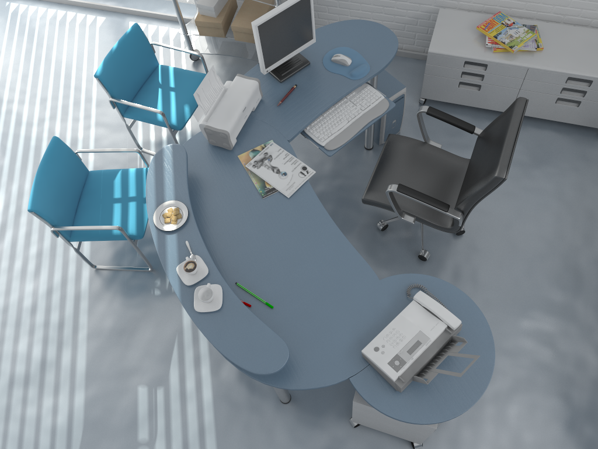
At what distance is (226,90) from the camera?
273 cm

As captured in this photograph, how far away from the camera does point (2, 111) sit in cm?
401

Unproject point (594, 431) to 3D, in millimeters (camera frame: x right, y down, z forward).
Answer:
(1476, 1033, 2584)

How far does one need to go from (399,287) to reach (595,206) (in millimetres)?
1738

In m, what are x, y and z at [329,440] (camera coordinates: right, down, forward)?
(0.16, 1.11, 2.67)

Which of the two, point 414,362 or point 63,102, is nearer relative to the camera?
point 414,362

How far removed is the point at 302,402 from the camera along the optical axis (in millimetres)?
2769

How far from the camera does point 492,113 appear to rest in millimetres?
3613

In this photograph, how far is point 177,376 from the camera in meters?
2.89

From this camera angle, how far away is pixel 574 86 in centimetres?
319

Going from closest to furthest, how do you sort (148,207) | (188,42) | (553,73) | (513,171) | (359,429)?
(148,207), (359,429), (553,73), (513,171), (188,42)

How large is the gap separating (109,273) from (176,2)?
6.32 ft

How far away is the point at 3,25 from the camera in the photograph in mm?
4526

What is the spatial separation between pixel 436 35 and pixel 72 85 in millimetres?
2783

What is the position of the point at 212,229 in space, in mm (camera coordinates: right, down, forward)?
(-412, 24, 2458)

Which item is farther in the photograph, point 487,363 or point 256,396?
point 256,396

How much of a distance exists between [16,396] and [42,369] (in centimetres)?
19

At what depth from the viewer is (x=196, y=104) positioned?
3.36 m

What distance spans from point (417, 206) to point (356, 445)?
1288mm

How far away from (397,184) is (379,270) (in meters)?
0.56

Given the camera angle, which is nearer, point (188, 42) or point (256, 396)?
point (256, 396)

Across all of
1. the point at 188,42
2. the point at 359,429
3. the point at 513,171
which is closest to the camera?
the point at 359,429

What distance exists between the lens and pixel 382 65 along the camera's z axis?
2885mm
